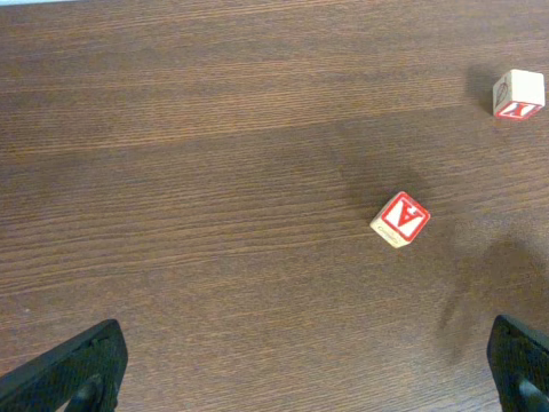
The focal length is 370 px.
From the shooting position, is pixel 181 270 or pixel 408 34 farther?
pixel 408 34

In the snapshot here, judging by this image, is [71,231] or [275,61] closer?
[71,231]

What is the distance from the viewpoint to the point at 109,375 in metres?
0.091

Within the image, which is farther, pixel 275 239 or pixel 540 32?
pixel 540 32

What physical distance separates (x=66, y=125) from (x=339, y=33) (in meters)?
0.253

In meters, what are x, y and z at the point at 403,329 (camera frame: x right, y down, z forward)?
(0.101, 0.097, 0.283)

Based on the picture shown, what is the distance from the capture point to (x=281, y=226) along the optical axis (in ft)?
0.993

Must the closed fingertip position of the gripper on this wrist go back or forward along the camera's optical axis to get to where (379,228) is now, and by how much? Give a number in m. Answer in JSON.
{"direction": "forward", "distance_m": 0.195}

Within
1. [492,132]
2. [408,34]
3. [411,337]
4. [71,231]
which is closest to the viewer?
[411,337]

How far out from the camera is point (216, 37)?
345 mm

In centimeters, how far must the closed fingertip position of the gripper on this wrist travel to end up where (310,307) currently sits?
19.9

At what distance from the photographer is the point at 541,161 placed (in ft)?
1.038

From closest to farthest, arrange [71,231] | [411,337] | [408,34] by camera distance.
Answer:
1. [411,337]
2. [71,231]
3. [408,34]

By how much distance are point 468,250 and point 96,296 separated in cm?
29.7

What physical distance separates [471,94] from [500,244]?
0.142 m

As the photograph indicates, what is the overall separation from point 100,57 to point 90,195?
125 mm

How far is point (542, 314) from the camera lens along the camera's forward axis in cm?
28.4

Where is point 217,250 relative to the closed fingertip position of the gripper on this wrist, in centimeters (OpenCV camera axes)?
(-5.2, 0.1, 20.4)

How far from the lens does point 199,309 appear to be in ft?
0.943

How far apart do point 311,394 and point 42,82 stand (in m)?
0.337

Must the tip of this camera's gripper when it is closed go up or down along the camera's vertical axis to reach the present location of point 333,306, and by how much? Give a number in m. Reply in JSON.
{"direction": "down", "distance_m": 0.044}

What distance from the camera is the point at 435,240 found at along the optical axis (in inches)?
11.78

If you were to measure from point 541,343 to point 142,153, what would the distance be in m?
0.304

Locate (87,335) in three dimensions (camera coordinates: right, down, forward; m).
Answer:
(-0.040, 0.028, 0.084)

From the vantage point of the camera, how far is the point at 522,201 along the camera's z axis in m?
0.307

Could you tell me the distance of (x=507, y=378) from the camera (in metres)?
0.081

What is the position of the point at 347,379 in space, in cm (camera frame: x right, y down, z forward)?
(5.5, 13.1, 27.4)
